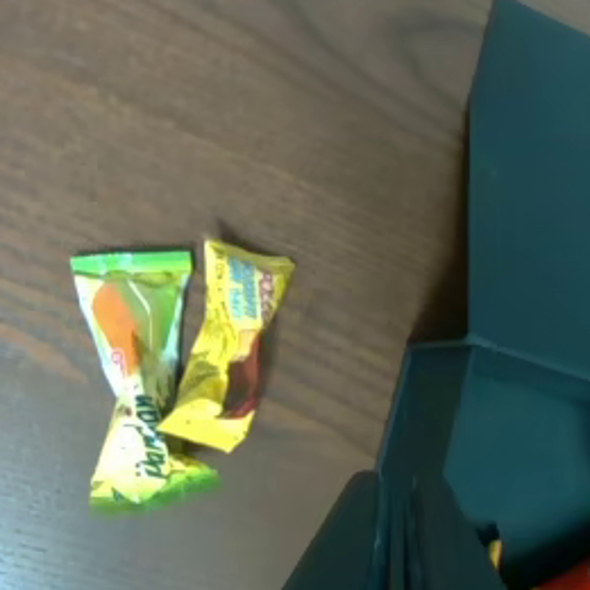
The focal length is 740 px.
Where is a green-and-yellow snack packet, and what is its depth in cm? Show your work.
Location: (148, 475)
Edges: (134, 253), (154, 506)
Size in the image = √((154 − 134)² + (506 − 253)²) = 254 px
Real size ≈ 12.3 cm
Distance = focal length × real size ÷ size in the image = 740 × 12.3 ÷ 254 = 35.8 cm
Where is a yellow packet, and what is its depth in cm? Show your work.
Location: (248, 277)
Edges: (200, 444), (250, 253)
Size in the image = √((250 − 200)² + (444 − 253)²) = 197 px
Real size ≈ 9.6 cm
Distance = focal length × real size ÷ size in the image = 740 × 9.6 ÷ 197 = 36.1 cm
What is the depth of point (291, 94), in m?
0.424
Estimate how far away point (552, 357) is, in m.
0.361
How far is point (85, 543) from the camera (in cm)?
35.3
